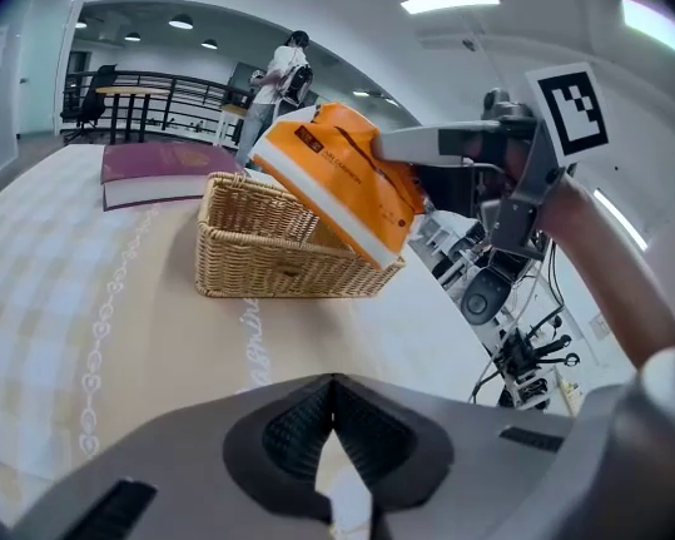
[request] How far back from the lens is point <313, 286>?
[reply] 0.255 metres.
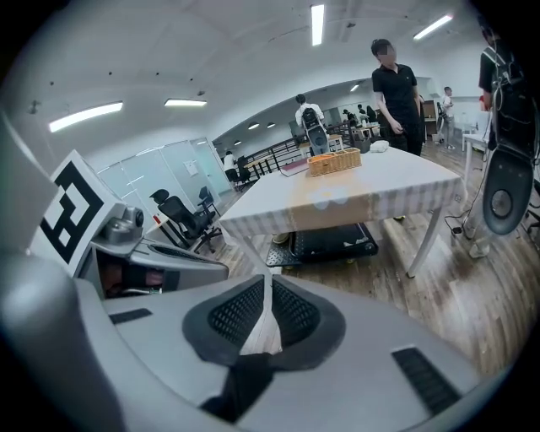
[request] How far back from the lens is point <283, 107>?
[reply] 3.675 metres.
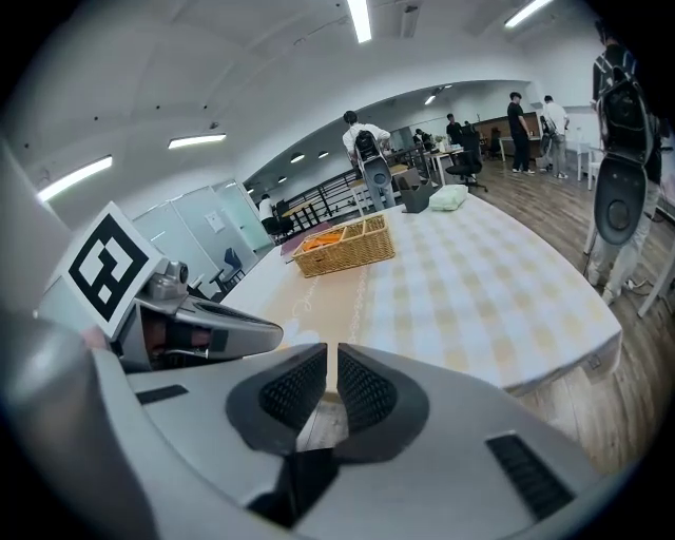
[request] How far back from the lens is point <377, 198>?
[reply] 2.185 metres.
